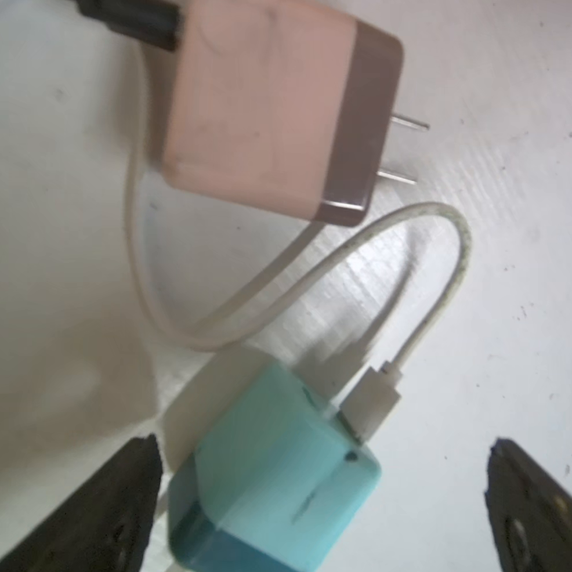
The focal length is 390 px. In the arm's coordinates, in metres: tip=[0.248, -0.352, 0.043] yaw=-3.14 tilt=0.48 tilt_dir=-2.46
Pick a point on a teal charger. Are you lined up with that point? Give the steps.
Teal charger: pixel (275, 480)
Where the gripper would land: (314, 443)
Offset right in the image ≈ -0.011 m
Offset up in the image ≈ -0.007 m
Image right, in the arm's axes = (cos(yaw), sin(yaw)) = (cos(-3.14), sin(-3.14)) = (-1.000, -0.002)
Image up, in the arm's axes = (-sin(yaw), cos(yaw)) = (0.002, -1.000)
Move = offset right × image right + offset up × image up = -0.011 × (-1.000, -0.002) + (-0.007) × (0.002, -1.000) = (0.011, 0.007) m
New position = tip + move = (0.248, -0.352) + (0.011, 0.007) = (0.259, -0.345) m
Length of the move = √(0.011² + 0.007²) = 0.013 m
Lined up (within 0.02 m)? 0.013 < 0.02, so yes
